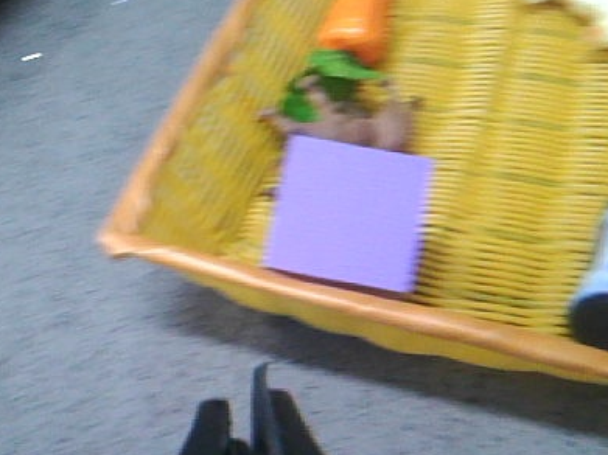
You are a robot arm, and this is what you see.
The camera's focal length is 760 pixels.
nearer to lens (point [190, 353] / point [274, 418]) - point [274, 418]
less depth (point [282, 339] vs point [356, 41]) - point [282, 339]
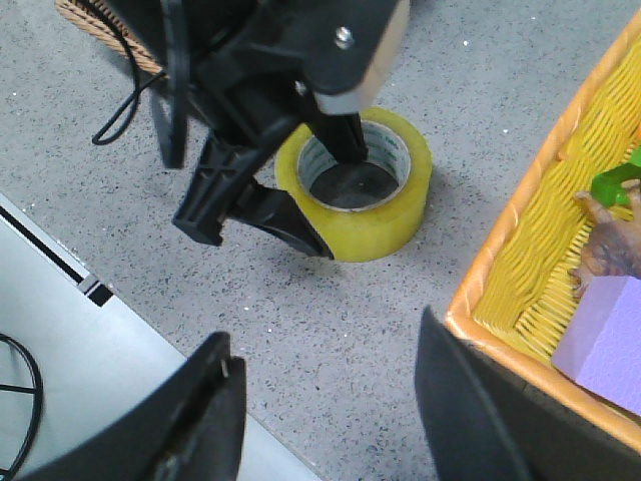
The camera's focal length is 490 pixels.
nearer to lens (point [144, 424] / point [233, 409]) - point [144, 424]
